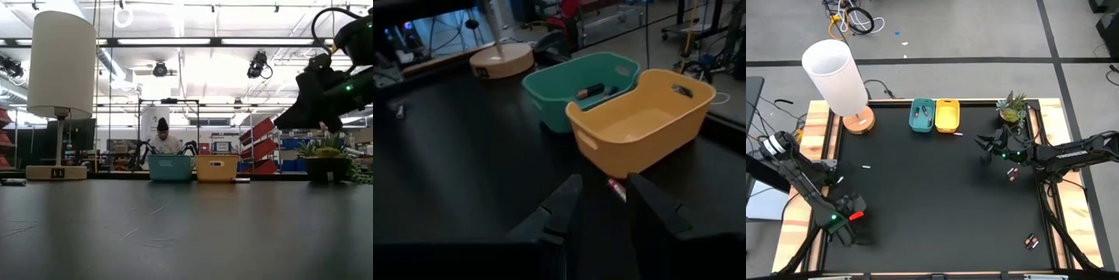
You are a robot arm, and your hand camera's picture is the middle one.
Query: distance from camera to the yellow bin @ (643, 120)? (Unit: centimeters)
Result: Looks like 33.9 centimeters.
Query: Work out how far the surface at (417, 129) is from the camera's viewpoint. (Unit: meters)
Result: 0.419 meters, roughly.
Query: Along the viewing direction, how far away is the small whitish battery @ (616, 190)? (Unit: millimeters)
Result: Maybe 247 millimeters.
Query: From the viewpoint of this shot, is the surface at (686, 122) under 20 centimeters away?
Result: No
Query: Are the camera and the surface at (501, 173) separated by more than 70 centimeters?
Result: No
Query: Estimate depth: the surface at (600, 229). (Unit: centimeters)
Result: It's 22.3 centimeters away.
